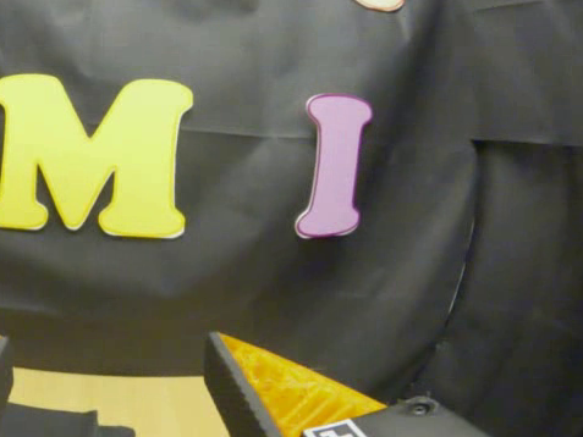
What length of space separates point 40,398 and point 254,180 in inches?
24.73

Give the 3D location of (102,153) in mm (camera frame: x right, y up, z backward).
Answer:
(-323, 129, -613)

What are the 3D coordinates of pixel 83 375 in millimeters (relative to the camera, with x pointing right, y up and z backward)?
(-391, -390, -687)

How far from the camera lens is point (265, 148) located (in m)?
0.76

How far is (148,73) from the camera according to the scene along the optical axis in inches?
25.42

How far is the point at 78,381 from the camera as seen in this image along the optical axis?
664mm

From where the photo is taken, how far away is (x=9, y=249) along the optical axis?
21.98 inches

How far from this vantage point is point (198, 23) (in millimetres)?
681

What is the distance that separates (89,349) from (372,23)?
3.454 feet

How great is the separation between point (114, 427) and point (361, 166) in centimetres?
73.4

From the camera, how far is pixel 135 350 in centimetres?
71.1

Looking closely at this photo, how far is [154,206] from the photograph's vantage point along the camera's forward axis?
0.67 m

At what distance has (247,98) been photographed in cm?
73.7

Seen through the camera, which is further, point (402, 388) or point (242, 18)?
point (402, 388)

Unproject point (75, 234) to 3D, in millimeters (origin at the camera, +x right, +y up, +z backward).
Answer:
(-376, -39, -618)

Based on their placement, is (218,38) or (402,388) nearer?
(218,38)

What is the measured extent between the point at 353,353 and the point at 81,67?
0.93m

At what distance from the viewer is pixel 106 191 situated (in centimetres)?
63.3

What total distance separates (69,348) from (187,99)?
0.60 meters

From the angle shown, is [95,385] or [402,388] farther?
[402,388]

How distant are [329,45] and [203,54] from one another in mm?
304
